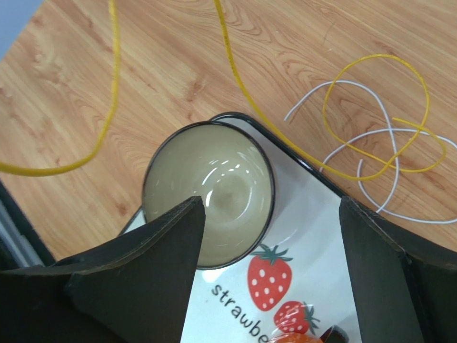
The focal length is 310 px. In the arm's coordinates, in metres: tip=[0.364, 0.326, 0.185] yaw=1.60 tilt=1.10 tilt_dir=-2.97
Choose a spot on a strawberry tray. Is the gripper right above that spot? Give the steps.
Strawberry tray: at (278, 293)
Where the gripper would land: (316, 218)
Offset right in the picture ≈ -0.041 m
Offset up in the picture ≈ -0.073 m
Picture right, in the arm's axes = (cos(yaw), sin(yaw)) = (cos(1.60), sin(1.60)) = (-0.029, 1.000)
Picture up, in the arm's axes = (-sin(yaw), cos(yaw)) = (-1.000, -0.029)
Move = offset right × picture right + offset up × picture up = -0.041 × (-0.029, 1.000) + (-0.073) × (-1.000, -0.029) = (0.074, -0.039) m
Target = tip + move = (0.364, 0.326) + (0.074, -0.039) = (0.438, 0.287) m
Length of the move = √(0.074² + (-0.039)²) = 0.084 m
Lined up (within 0.02 m)? 0.084 ≥ 0.02, so no
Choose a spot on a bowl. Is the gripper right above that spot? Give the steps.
Bowl: at (209, 163)
Where the gripper would land: (316, 218)
Offset right in the picture ≈ -0.104 m
Offset up in the picture ≈ 0.057 m
Picture right, in the arm's axes = (cos(yaw), sin(yaw)) = (cos(1.60), sin(1.60)) = (-0.029, 1.000)
Picture up, in the arm's axes = (-sin(yaw), cos(yaw)) = (-1.000, -0.029)
Move = offset right × picture right + offset up × picture up = -0.104 × (-0.029, 1.000) + 0.057 × (-1.000, -0.029) = (-0.054, -0.106) m
Target = tip + move = (0.364, 0.326) + (-0.054, -0.106) = (0.310, 0.220) m
Length of the move = √((-0.054)² + (-0.106)²) = 0.119 m
Lined up (within 0.02 m)? 0.119 ≥ 0.02, so no
